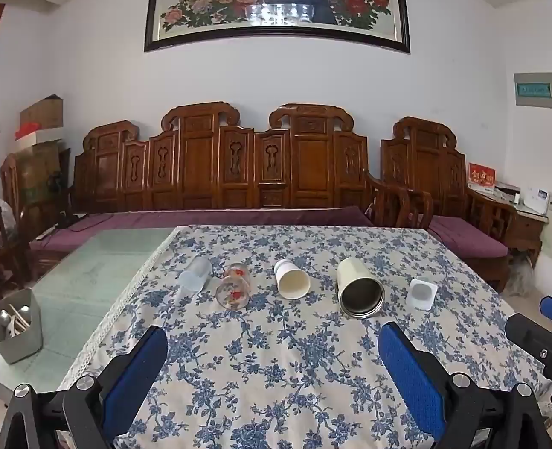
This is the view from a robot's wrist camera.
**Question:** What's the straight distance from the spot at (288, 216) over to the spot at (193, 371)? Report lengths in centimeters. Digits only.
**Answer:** 111.6

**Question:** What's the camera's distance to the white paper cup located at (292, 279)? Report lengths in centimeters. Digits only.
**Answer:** 53.8

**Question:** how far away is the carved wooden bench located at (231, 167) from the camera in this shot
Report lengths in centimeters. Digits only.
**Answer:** 157.2

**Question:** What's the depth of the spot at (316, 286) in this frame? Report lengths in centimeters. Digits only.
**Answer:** 58.7

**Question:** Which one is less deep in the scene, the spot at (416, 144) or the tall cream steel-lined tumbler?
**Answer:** tall cream steel-lined tumbler

